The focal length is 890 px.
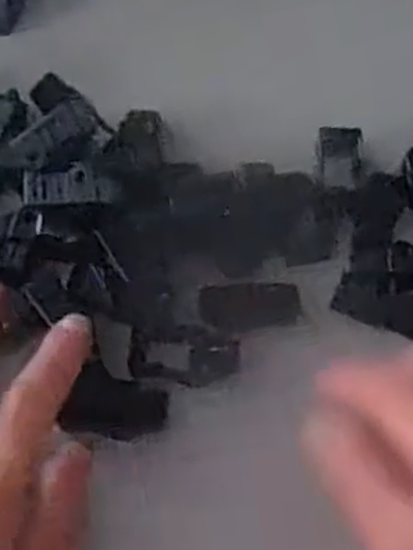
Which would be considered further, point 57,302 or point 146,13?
point 146,13

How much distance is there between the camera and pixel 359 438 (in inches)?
13.84

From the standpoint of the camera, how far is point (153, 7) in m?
0.534

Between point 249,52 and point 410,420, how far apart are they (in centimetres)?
28.7

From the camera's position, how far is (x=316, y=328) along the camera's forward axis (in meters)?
0.419

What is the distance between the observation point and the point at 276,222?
1.437 ft

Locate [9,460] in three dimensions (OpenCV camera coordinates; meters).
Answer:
(-0.071, 0.067, 0.320)

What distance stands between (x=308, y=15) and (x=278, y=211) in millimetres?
169

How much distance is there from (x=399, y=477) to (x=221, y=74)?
29.5cm

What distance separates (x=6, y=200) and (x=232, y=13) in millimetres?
206

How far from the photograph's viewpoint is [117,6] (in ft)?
1.732

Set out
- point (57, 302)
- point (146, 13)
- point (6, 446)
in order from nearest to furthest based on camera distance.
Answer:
point (6, 446) < point (57, 302) < point (146, 13)

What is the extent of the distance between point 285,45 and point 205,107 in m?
0.063

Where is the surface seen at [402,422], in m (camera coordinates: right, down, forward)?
(0.073, 0.055, 0.341)

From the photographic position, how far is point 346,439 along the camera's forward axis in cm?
35.5

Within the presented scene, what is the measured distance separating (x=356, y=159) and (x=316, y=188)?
0.029 m

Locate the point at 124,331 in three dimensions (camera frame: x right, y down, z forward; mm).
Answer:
(-37, 26, 406)

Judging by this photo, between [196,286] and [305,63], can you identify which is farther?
[305,63]

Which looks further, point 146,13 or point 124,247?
point 146,13

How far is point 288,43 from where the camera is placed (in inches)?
21.60

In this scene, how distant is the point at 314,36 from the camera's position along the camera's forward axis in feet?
1.799

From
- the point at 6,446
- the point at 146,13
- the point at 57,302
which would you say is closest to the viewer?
the point at 6,446

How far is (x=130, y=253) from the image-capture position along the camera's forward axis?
0.413m
